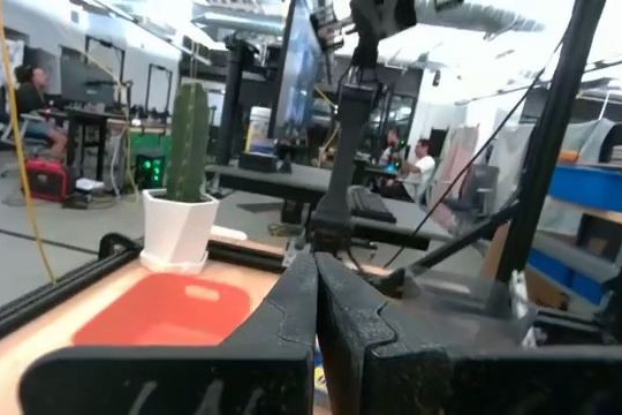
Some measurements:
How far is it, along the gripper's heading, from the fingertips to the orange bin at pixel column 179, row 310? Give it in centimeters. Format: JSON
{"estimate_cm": 33.1}
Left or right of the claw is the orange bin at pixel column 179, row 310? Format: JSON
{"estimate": "left"}
